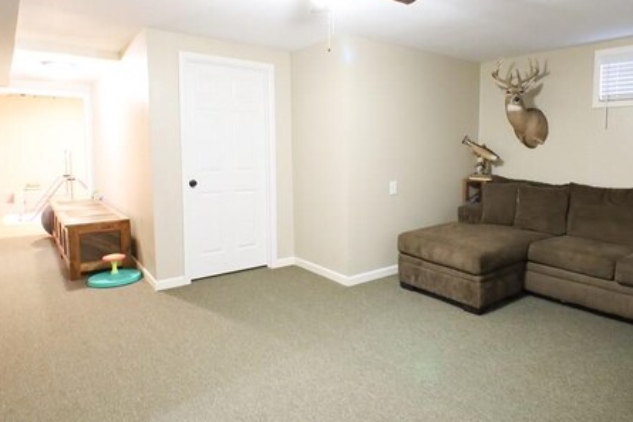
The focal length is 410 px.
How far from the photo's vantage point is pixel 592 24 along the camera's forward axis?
121 inches

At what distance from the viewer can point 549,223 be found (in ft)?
12.3

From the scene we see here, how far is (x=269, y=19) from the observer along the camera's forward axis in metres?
3.26

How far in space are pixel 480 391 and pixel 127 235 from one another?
12.4 ft

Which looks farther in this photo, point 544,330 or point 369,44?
point 369,44

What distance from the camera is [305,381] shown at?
244cm

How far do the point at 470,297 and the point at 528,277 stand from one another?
702mm

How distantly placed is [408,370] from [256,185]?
2642 millimetres

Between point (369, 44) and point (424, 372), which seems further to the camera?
point (369, 44)

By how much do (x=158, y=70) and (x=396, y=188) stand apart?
247 cm

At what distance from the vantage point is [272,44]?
412 cm

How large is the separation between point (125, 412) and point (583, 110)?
14.4 ft

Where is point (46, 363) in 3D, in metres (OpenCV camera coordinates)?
(-1.60, 0.90, 2.81)

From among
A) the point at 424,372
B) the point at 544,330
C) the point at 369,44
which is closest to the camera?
the point at 424,372

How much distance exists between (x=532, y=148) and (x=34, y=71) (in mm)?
6462

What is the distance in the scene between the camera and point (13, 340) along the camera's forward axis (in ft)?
10.4

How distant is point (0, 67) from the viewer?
15.5 ft

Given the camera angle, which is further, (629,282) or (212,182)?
(212,182)

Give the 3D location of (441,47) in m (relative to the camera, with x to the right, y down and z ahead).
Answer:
(1.28, -1.67, 4.00)

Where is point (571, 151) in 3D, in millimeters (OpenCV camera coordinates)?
(2630, -613, 3954)

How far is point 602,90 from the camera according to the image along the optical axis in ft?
12.0

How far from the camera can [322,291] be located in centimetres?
385

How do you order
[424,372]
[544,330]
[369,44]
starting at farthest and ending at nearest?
[369,44]
[544,330]
[424,372]
